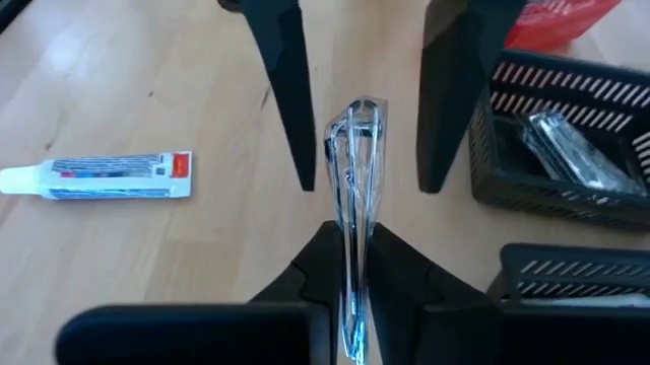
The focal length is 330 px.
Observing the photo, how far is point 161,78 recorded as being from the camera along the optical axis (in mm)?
263

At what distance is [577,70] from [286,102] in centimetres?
24.2

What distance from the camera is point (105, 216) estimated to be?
0.200 meters

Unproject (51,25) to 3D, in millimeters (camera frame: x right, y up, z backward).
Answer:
(-238, 135, -285)

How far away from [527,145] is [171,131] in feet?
0.870

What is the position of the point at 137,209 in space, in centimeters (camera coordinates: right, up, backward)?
(-11.6, -1.8, -20.4)

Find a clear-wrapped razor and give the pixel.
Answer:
(353,193)

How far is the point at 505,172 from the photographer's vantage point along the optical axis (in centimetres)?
17.9

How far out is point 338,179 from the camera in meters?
0.099

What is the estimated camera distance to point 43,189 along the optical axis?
18.9 centimetres

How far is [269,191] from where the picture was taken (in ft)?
0.716

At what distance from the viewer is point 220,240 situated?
7.80 inches

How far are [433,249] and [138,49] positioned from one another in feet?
0.932

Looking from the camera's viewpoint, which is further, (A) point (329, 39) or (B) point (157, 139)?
(A) point (329, 39)

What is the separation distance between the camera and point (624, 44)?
1.105ft

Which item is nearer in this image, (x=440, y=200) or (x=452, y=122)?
(x=452, y=122)

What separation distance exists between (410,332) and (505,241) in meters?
0.179
